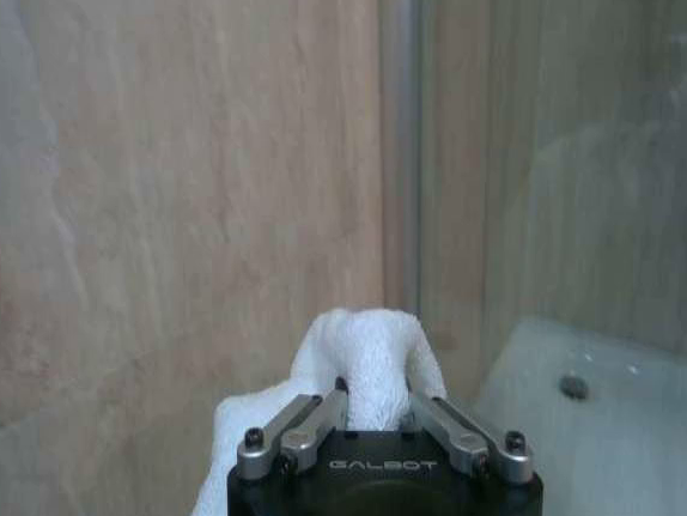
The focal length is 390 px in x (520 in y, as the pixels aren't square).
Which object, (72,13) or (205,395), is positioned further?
(205,395)

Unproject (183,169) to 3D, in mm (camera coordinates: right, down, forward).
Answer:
(-123, -51, 298)

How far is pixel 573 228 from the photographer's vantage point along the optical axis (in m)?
0.40

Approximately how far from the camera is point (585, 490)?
45.1 centimetres

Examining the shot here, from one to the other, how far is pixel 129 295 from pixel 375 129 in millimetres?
308

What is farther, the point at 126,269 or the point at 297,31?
the point at 297,31

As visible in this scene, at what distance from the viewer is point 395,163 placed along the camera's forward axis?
0.49 m

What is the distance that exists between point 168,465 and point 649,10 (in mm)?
508

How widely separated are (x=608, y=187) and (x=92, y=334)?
18.04 inches

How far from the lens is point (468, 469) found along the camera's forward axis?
117mm

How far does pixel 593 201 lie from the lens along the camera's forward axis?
1.275 feet

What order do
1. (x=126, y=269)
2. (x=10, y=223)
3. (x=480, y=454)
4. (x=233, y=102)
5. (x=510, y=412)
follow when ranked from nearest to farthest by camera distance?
1. (x=480, y=454)
2. (x=10, y=223)
3. (x=126, y=269)
4. (x=233, y=102)
5. (x=510, y=412)

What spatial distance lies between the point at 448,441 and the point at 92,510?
281 millimetres

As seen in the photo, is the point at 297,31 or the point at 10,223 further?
the point at 297,31

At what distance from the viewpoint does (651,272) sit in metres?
0.37

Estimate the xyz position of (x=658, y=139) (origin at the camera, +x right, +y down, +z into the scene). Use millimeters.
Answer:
(289, -81, 347)

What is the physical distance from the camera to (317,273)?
1.421 ft

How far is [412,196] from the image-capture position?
496 millimetres

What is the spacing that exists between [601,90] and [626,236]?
4.35 inches

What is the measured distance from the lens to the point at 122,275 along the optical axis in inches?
10.79

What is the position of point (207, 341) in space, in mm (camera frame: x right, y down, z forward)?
(-117, 54, 335)

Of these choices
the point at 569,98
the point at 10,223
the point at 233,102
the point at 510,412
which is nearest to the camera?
the point at 10,223

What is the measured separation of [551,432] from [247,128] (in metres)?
0.43
